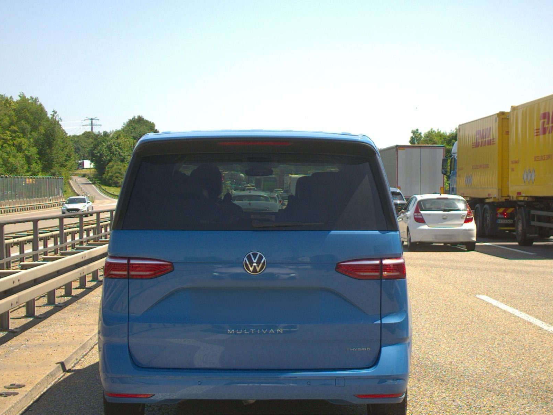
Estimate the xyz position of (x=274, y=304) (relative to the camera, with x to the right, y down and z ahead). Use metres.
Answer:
(-0.01, 0.55, 6.80)

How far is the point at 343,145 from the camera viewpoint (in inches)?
263

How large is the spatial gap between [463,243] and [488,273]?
870 centimetres

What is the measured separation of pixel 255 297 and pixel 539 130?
26.9 metres

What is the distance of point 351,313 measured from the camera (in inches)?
265

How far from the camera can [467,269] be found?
23.4 metres

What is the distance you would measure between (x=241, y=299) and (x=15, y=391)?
2.49 m

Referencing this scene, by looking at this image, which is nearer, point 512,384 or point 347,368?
point 347,368

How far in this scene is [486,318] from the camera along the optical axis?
14.4m

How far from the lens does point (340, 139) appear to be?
290 inches

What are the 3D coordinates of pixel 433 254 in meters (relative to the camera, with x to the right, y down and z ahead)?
(3.81, 1.14, 28.73)

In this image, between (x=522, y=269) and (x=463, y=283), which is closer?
(x=463, y=283)

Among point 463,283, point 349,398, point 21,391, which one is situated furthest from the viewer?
point 463,283

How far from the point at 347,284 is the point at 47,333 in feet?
19.2

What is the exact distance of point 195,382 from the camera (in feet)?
21.8

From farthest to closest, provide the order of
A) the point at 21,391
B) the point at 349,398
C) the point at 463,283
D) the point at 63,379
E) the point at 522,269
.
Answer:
the point at 522,269 → the point at 463,283 → the point at 63,379 → the point at 21,391 → the point at 349,398

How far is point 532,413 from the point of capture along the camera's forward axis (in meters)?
8.19

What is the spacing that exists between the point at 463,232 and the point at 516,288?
37.7 ft

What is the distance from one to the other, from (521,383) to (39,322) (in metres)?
5.69

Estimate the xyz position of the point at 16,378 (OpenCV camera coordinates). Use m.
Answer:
(-1.99, 1.30, 9.07)

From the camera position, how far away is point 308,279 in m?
6.68

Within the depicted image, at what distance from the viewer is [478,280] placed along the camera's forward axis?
20550mm
